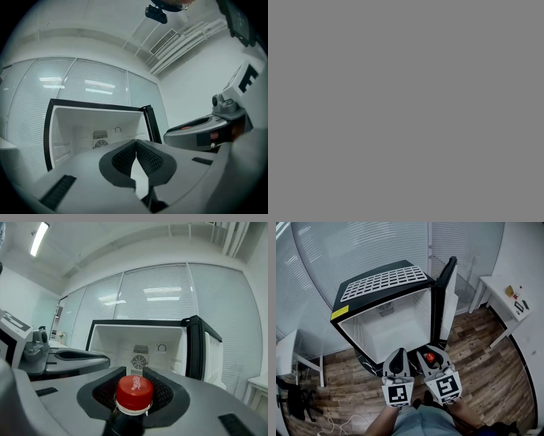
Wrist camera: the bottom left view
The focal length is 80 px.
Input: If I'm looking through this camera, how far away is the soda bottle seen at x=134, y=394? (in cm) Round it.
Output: 6 cm or so.
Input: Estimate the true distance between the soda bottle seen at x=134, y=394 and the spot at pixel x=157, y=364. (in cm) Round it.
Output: ~40 cm
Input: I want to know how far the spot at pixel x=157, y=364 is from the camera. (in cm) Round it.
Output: It's roughly 41 cm from the lens.
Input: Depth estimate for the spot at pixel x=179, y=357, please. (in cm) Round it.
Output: 25 cm or so.
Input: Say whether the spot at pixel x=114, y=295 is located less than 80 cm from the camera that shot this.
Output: No.
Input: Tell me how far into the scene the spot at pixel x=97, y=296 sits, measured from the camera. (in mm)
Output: That's 1437 mm.
